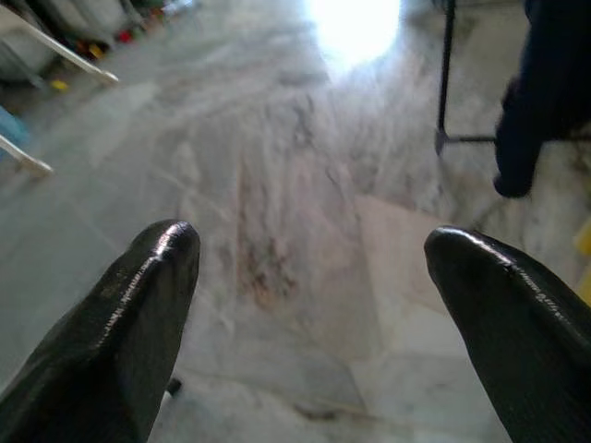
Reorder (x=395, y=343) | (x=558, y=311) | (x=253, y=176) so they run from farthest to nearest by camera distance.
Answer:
(x=253, y=176) > (x=395, y=343) > (x=558, y=311)

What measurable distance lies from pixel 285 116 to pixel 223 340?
27.78 inches

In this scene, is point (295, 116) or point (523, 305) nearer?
point (523, 305)

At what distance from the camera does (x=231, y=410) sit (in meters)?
0.72

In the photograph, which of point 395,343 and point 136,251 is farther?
point 395,343

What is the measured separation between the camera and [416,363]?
70.3cm

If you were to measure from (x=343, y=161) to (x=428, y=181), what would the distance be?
227mm

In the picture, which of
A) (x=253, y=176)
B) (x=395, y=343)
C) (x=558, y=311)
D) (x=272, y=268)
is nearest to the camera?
(x=558, y=311)

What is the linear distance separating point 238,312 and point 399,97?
0.78 meters

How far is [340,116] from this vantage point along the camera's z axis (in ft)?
3.69

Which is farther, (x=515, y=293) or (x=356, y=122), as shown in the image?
(x=356, y=122)

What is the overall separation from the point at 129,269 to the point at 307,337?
74.4 centimetres

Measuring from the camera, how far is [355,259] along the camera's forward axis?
84.3cm

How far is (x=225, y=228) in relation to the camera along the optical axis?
960mm

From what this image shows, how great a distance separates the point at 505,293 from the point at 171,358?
7.0 cm

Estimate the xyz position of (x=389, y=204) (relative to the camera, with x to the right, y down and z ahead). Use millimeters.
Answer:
(221, -37, 906)

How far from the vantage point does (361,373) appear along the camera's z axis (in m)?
0.71

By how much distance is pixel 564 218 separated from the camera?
2.651ft

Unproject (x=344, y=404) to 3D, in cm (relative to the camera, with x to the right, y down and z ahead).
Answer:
(8.6, 34.4, 68.5)

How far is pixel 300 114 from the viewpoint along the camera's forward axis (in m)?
1.16

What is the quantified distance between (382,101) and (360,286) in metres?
0.60

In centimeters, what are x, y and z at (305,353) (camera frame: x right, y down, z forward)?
(1.4, 27.3, 75.7)

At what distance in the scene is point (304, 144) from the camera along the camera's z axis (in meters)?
1.08
